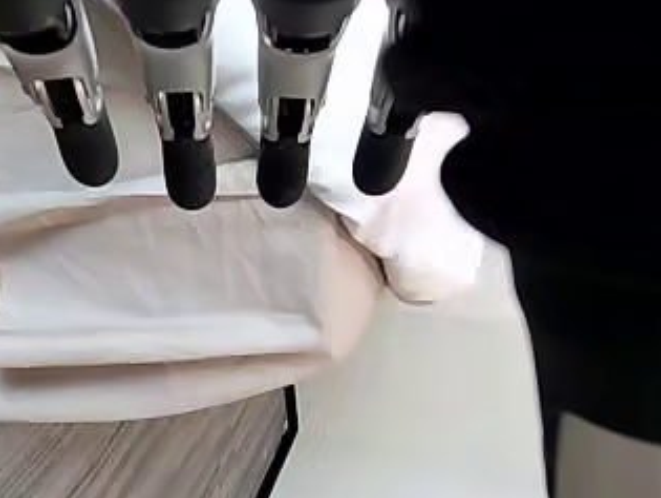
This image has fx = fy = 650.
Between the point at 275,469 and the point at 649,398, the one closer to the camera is the point at 649,398.
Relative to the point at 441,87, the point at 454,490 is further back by 51 inches.
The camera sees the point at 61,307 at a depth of 20 inches.
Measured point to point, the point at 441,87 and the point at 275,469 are 61 inches apart.
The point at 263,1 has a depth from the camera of 5 inches.
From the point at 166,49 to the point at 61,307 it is 17 inches.
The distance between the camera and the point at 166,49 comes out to 5 inches.
